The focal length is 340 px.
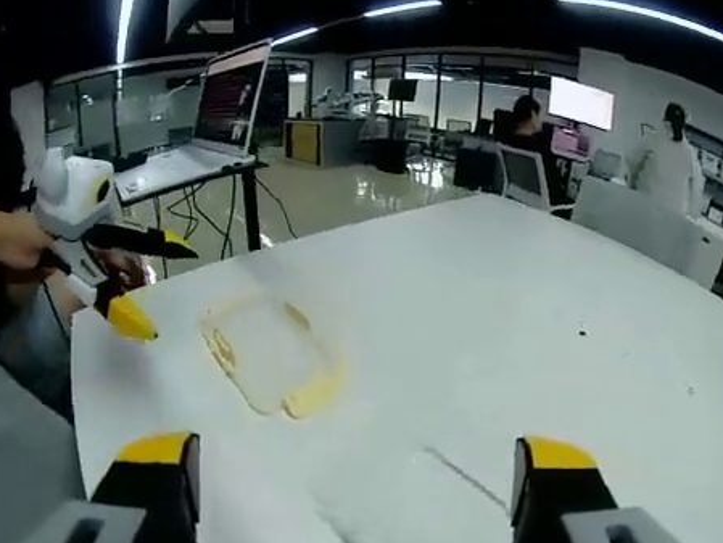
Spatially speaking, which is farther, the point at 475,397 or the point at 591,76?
the point at 591,76

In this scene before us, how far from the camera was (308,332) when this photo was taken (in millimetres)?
398

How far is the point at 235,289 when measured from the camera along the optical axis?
1.562 feet

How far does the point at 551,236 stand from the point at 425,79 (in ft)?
16.89

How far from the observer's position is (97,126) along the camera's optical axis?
11.369ft

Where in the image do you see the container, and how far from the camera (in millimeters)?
(264, 353), 360 millimeters

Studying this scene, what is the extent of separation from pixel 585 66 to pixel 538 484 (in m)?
5.54

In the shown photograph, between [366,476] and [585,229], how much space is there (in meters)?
0.96

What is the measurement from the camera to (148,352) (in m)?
0.34

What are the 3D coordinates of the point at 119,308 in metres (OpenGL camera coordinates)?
(-0.207, -0.031, -0.237)

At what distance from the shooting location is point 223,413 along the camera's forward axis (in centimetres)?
28.1

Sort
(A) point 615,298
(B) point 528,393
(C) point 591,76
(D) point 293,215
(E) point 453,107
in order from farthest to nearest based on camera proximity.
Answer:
1. (E) point 453,107
2. (C) point 591,76
3. (D) point 293,215
4. (A) point 615,298
5. (B) point 528,393

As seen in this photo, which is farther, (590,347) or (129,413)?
(590,347)

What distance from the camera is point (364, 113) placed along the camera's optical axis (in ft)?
16.36

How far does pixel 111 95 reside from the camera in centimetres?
343.1

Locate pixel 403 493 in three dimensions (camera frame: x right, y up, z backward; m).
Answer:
(0.034, -0.174, -0.224)

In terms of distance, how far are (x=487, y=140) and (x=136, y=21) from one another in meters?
4.98

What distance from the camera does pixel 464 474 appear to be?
239 millimetres

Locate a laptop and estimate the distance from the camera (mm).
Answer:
(231,97), 607 mm
